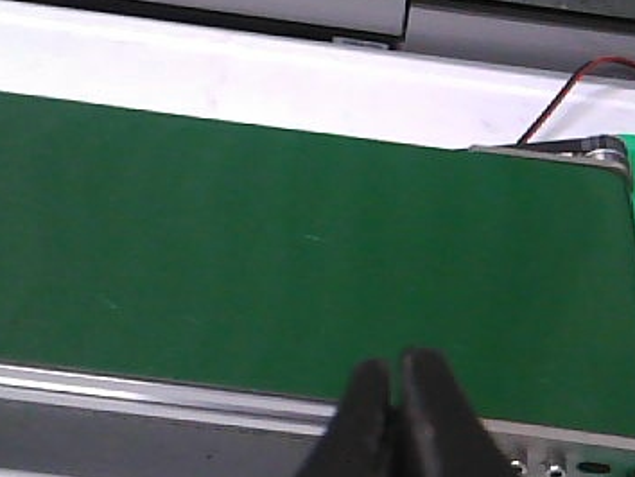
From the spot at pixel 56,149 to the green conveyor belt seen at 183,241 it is 7.8 cm.
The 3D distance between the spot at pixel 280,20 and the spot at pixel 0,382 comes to 33.1 cm.
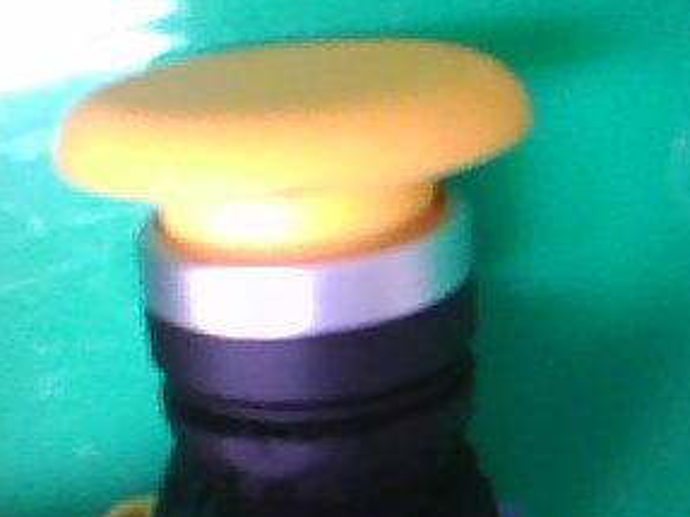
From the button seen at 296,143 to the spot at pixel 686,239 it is 5.5 cm.
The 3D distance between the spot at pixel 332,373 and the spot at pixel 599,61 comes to 4.9 cm.
